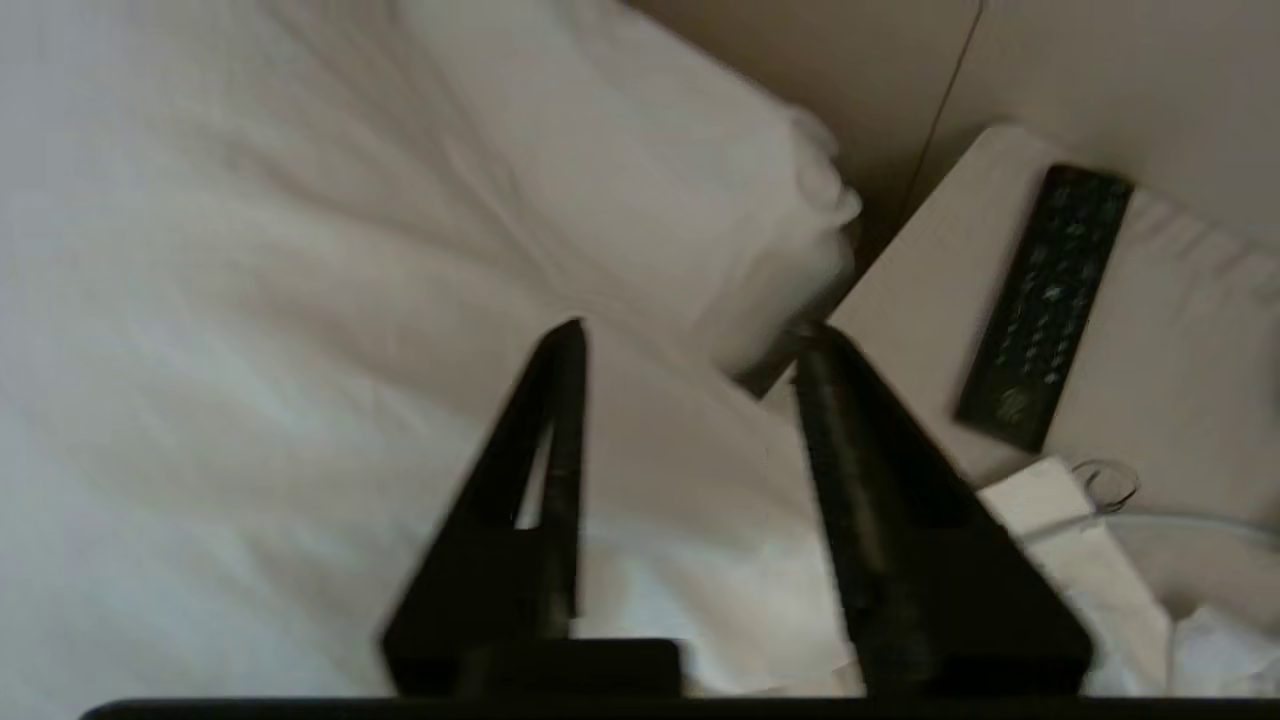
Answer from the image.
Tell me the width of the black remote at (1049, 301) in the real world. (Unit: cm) roughly 5.3 cm
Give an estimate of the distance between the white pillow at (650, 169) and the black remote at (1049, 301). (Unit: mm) roughly 260 mm
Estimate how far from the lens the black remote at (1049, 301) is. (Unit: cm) roughly 39.7 cm
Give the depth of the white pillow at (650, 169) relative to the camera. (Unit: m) roughly 0.381 m
